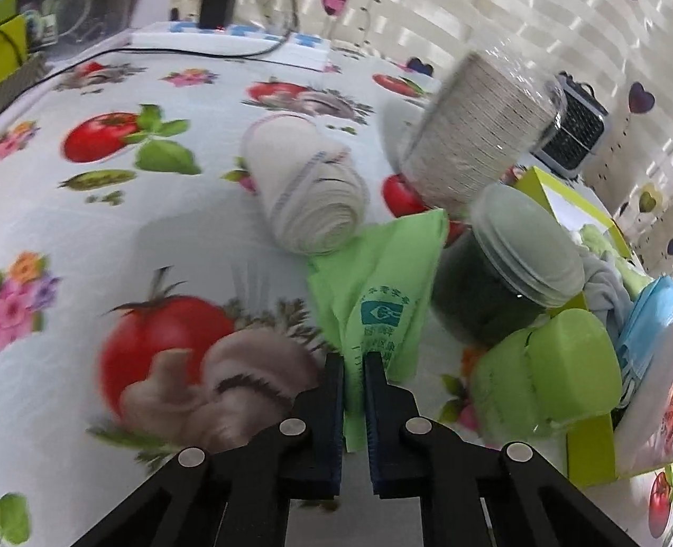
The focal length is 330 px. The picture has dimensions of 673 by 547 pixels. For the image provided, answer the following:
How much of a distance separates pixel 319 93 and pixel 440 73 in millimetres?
287

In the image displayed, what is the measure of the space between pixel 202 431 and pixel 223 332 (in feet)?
0.140

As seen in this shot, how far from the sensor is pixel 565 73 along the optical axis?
38.0 cm

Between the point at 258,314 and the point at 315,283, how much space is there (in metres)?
0.029

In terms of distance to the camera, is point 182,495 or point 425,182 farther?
point 425,182

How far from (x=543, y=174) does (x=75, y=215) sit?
38.3 cm

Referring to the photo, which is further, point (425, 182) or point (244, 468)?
point (425, 182)

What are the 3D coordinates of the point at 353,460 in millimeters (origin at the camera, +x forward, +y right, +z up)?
(113, 6, -74)

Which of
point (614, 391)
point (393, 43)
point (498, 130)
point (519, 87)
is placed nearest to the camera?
point (614, 391)

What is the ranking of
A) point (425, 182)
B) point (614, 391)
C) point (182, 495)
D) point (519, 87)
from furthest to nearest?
1. point (425, 182)
2. point (519, 87)
3. point (614, 391)
4. point (182, 495)

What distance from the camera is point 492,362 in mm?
129

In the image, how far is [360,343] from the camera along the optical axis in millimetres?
118

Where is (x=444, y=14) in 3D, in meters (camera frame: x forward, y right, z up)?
(0.346, 0.154, 0.383)

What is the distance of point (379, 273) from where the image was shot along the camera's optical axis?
127 millimetres

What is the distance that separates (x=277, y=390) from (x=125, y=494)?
77 millimetres

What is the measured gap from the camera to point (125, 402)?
100mm

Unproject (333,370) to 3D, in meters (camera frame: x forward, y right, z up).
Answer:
(0.107, -0.001, -0.033)

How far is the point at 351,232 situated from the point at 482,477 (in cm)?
11.3

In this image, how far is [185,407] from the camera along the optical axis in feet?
0.354

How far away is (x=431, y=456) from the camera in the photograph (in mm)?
66

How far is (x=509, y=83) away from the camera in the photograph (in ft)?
0.468

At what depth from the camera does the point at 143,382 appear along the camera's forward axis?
10.7 centimetres

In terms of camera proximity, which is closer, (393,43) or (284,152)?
(284,152)
